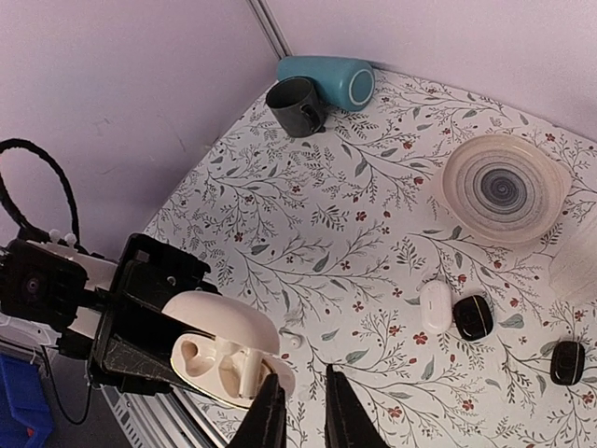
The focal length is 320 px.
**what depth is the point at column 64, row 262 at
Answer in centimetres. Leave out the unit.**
12.7

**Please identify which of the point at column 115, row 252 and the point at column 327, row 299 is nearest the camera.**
point at column 327, row 299

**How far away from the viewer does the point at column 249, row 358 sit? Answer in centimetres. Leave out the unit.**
10.4

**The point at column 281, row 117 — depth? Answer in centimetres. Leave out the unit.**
54.5

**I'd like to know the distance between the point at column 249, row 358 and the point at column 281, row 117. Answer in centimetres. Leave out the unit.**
49.9

